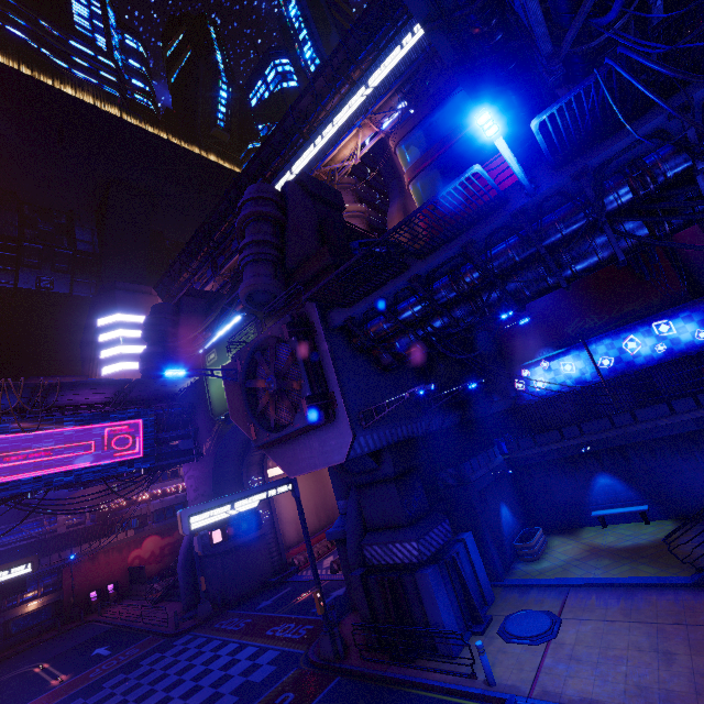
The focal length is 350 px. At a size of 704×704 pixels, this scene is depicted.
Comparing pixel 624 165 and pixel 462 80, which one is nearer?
pixel 624 165

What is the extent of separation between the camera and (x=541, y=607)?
43.4 ft

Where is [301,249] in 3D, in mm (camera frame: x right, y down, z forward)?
(-3170, -6515, 22297)

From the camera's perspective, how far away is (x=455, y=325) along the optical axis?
1261 cm

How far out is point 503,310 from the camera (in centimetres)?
1120

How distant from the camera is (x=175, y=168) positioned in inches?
2990

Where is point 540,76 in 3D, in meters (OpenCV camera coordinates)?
(5.68, -8.29, 10.59)

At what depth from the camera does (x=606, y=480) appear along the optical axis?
60.9 ft

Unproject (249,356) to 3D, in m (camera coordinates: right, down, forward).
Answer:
(-4.34, 0.21, 14.86)

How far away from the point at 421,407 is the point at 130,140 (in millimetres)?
84510

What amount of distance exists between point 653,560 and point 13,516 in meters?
60.3

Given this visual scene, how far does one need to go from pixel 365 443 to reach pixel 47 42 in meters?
117

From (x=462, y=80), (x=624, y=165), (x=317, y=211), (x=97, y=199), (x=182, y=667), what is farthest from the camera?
(x=97, y=199)

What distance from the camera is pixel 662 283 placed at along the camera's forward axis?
74.5ft

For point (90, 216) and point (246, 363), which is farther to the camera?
point (90, 216)

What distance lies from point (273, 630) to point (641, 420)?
22.2 metres

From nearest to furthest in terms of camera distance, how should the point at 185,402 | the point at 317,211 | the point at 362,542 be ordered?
1. the point at 362,542
2. the point at 317,211
3. the point at 185,402

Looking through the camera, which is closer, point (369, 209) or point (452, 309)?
point (452, 309)

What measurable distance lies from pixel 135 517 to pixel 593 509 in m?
48.2

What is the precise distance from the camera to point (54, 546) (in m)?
39.7

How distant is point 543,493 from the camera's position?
20.5 m

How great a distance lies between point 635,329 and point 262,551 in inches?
1242

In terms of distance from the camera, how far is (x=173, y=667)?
18344 millimetres
